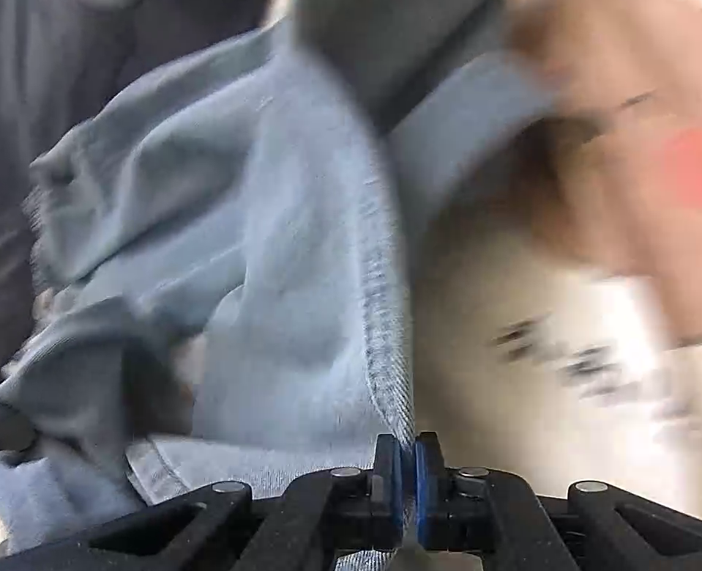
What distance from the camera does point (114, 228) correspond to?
0.427 metres

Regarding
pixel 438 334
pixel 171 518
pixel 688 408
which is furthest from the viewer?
pixel 438 334

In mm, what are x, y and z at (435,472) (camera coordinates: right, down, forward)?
(16, 35, 98)

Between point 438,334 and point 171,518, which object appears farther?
point 438,334

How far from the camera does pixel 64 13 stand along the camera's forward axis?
50.0 cm

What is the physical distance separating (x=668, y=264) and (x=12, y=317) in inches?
27.07

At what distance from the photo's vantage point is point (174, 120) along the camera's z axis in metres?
0.353

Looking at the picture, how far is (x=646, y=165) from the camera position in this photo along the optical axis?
0.569ft

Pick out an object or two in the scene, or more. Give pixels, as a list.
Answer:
- fabric (269, 232)

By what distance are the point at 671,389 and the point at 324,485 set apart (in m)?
0.115

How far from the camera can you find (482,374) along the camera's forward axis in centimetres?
18.9

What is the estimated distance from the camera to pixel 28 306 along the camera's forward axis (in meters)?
0.598

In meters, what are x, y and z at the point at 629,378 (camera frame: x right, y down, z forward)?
(0.086, 0.029, 0.152)

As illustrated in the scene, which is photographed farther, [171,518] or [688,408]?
[688,408]

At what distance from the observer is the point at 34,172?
51.3 cm

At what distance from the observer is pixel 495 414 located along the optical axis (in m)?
0.180

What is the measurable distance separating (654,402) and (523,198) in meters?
0.097

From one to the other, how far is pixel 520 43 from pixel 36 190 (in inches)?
22.10
